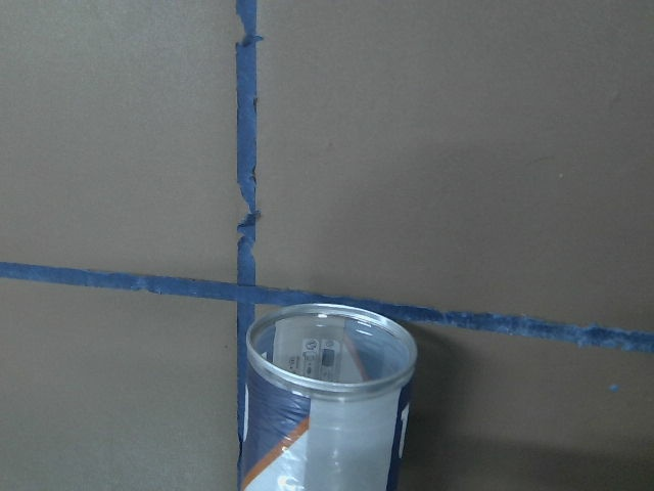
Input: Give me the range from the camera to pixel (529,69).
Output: Relative to the camera, pixel (529,69) sits at a depth of 206 mm.
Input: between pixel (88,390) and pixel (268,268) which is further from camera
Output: Comparing how far pixel (88,390) and pixel (268,268) are from the camera, the farther is pixel (88,390).
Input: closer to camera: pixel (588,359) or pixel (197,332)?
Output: For pixel (588,359) versus pixel (197,332), closer to the camera is pixel (588,359).
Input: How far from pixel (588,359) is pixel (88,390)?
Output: From pixel (88,390) to pixel (588,359) it is 281 mm.
